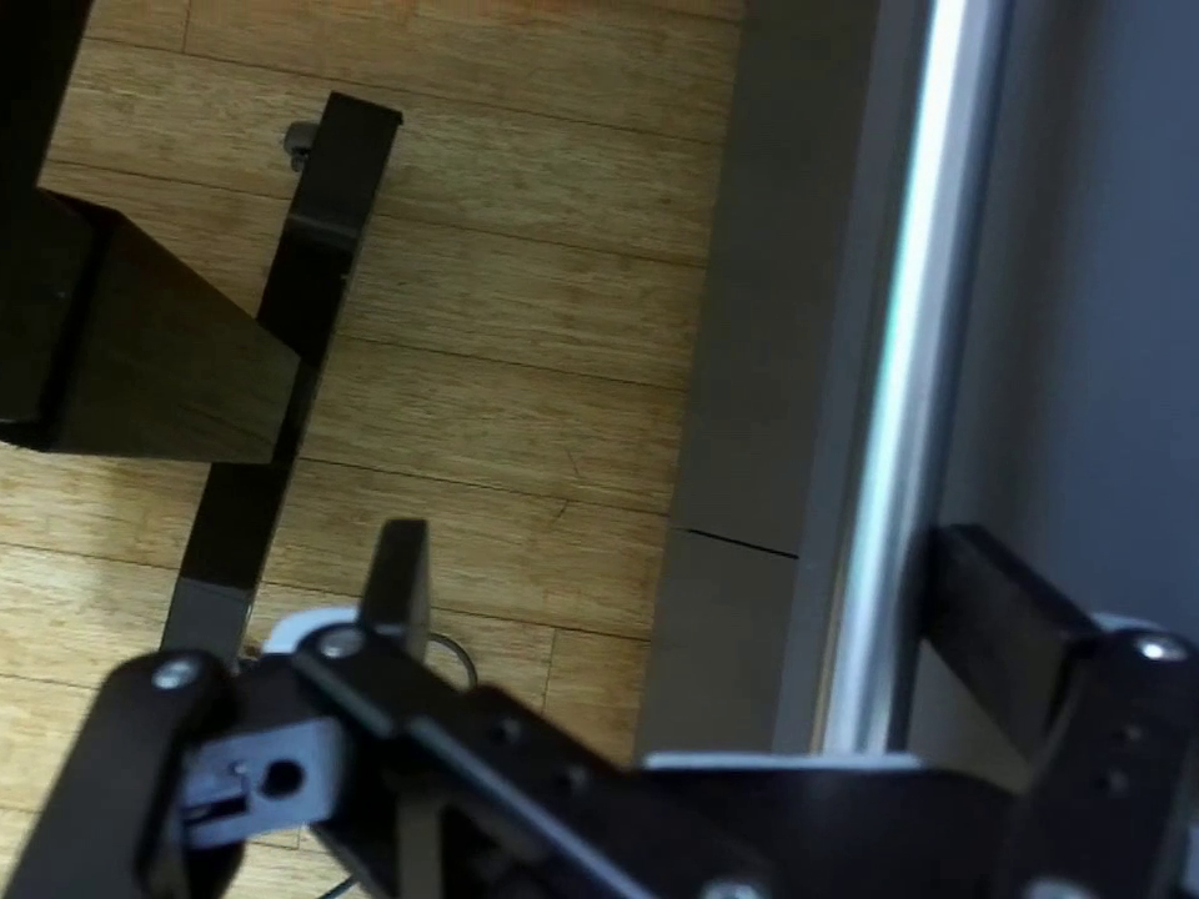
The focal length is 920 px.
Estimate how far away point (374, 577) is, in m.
0.135
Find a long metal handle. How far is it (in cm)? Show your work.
Location: (893, 491)
Edges: (870, 369), (952, 381)
Apparent size = √((952 − 870)² + (381 − 369)²) = 83 px
Actual size ≈ 1.3 cm
Distance = focal length × actual size / apparent size = 920 × 1.3 / 83 = 14.4 cm
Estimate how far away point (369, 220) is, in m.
0.896
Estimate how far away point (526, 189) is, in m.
0.989
